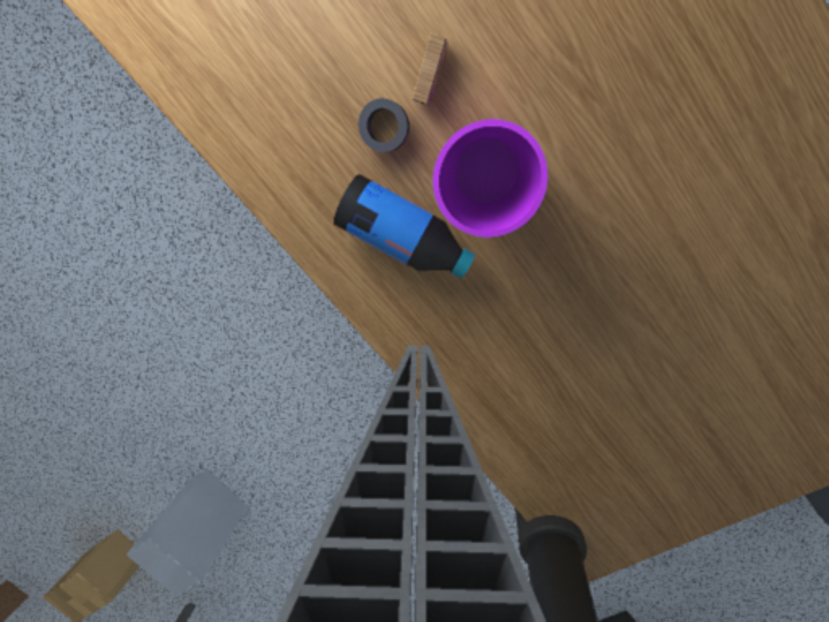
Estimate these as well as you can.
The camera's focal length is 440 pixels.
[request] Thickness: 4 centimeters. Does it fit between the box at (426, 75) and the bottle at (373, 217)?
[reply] Yep.
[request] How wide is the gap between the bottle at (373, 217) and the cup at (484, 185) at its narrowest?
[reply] Approx. 2 centimeters.
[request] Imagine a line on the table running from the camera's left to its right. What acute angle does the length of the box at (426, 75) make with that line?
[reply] Approx. 72°.
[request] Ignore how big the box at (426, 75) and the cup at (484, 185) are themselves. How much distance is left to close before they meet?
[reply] Approx. 5 centimeters.
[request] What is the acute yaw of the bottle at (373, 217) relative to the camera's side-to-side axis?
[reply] Approx. 28°.
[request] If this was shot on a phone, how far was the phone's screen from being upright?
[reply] Approx. 68°.
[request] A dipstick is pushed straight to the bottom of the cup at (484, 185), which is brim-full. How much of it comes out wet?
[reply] Approx. 12 centimeters.
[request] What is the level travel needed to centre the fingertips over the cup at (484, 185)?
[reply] Approx. 5 centimeters.
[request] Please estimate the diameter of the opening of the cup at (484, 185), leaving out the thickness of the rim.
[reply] Approx. 8 centimeters.
